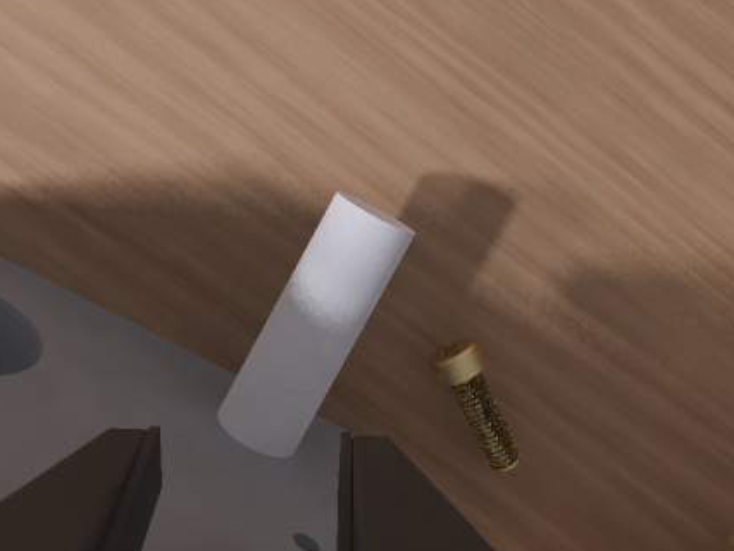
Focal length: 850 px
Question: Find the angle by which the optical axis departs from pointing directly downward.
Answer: about 12°

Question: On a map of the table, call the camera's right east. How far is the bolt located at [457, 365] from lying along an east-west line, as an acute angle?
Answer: about 64°

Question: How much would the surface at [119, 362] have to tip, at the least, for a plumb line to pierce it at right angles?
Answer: about 90°

